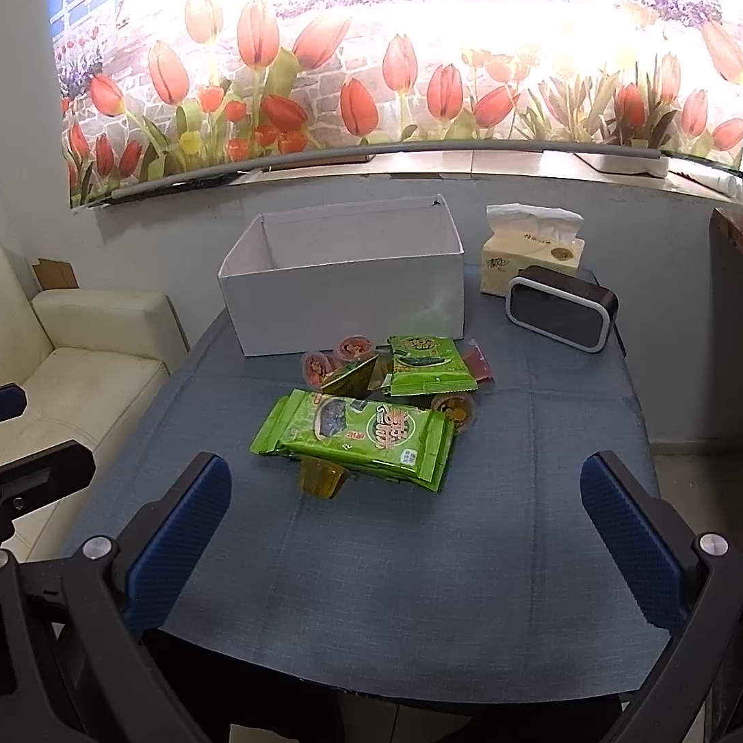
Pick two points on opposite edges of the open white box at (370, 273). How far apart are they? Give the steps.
Actual size ≈ 28.1 cm
Edge pixels: (220, 287), (462, 265)
Apparent size = √((462 - 220)² + (287 - 265)²) = 243 px
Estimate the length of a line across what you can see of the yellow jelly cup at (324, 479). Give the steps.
Actual size ≈ 4.0 cm
Edge pixels: (300, 475), (344, 483)
Apparent size = √((344 - 300)² + (483 - 475)²) = 45 px
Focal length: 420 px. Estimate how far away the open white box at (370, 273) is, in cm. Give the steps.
Depth = focal length × actual size / apparent size = 420 × 28.1 / 243 = 48.6 cm
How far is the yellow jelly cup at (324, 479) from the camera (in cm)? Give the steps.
Depth = focal length × actual size / apparent size = 420 × 4.0 / 45 = 37.3 cm
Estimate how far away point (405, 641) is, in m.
0.249
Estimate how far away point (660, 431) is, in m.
0.942
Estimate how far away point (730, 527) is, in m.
0.786
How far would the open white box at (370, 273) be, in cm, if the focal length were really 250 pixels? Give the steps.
Depth = focal length × actual size / apparent size = 250 × 28.1 / 243 = 28.9 cm
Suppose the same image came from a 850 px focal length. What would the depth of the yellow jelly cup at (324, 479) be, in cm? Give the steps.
Depth = focal length × actual size / apparent size = 850 × 4.0 / 45 = 75.6 cm
